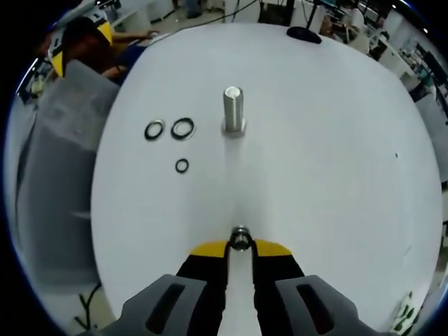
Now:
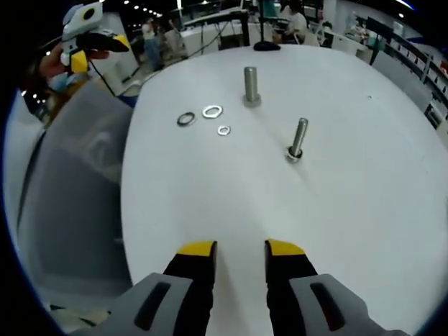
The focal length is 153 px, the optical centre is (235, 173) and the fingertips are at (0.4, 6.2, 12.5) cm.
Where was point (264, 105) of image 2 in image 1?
[248, 136]
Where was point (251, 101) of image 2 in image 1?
[231, 130]
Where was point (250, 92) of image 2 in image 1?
[231, 121]
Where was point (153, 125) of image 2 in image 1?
[125, 124]
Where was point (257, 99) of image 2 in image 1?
[239, 130]
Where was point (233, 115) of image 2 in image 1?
[204, 141]
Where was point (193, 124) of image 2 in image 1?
[157, 141]
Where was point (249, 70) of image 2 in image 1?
[231, 97]
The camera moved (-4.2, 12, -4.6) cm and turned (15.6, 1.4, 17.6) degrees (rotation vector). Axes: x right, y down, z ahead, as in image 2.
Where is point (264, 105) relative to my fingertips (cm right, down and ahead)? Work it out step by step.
In image 1: (248, 136)
Lens distortion: too large to triangulate
Depth ≈ 23.4 cm
Right of the camera ≈ 4.9 cm
Down from the camera ≈ -11.3 cm
Offset = (right, down, depth) − fingertips = (4.9, -11.3, 23.4) − (0.4, 6.2, 12.5) = (4.5, -17.5, 10.9) cm
Between the fingers? no
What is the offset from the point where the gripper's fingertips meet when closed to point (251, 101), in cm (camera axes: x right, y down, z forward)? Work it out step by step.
In image 1: (231, 130)
Lens distortion: too large to triangulate
Depth ≈ 22.6 cm
Right of the camera ≈ 2.6 cm
Down from the camera ≈ -11.6 cm
Offset = (right, down, depth) − fingertips = (2.6, -11.6, 22.6) − (0.4, 6.2, 12.5) = (2.2, -17.8, 10.1) cm
Between the fingers? no
